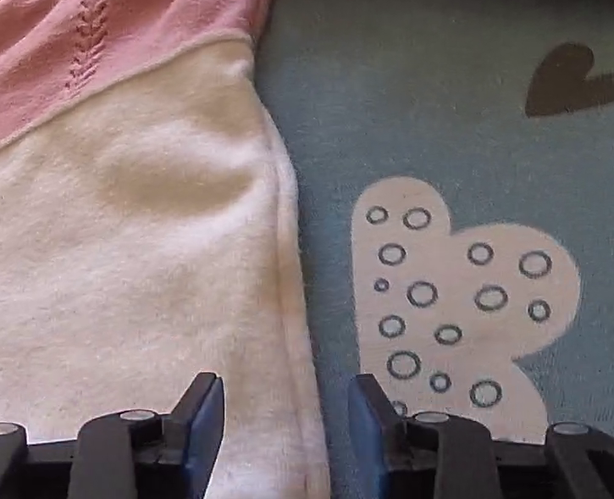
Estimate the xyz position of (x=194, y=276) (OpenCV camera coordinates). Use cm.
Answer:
(-3.9, 0.9, 21.4)

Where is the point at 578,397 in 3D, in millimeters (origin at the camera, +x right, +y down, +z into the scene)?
(74, 40, 158)

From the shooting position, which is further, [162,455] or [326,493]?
[326,493]

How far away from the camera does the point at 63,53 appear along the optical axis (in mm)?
324

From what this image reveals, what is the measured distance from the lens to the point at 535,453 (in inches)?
3.53

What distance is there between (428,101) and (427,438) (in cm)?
15.7

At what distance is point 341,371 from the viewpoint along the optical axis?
0.615 feet

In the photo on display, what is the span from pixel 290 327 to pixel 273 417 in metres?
0.029

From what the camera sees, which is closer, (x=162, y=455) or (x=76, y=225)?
(x=162, y=455)

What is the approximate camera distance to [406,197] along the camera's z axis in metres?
0.210

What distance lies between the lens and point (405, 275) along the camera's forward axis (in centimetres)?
19.6

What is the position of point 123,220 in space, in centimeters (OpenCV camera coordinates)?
(-7.2, -1.1, 24.2)

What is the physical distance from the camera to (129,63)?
28.9cm

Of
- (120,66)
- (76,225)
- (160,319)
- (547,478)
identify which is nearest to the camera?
(547,478)

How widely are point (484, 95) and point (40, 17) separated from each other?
0.295 metres

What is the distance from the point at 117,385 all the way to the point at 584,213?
16.2cm

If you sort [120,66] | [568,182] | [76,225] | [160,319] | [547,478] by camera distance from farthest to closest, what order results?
[120,66] > [76,225] > [160,319] > [568,182] > [547,478]

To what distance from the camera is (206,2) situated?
278mm

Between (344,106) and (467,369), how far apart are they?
11.6 cm

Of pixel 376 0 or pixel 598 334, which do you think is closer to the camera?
pixel 598 334

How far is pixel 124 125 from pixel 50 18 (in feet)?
0.481

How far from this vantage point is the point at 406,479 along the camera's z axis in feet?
0.306

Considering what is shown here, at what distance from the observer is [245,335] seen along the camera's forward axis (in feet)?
0.642
